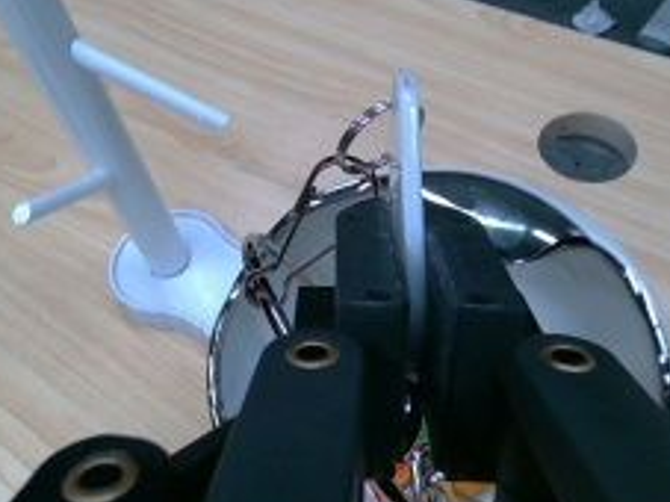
Checking: how far is point 81,335 from the white stand @ 57,69 in m?
~0.144 metres
How long would a straight line from point 647,352 to point 355,373 be in m?
~0.124 metres
What is the true 3D distance from point 562,441 to point 668,364 in m?
~0.118 metres
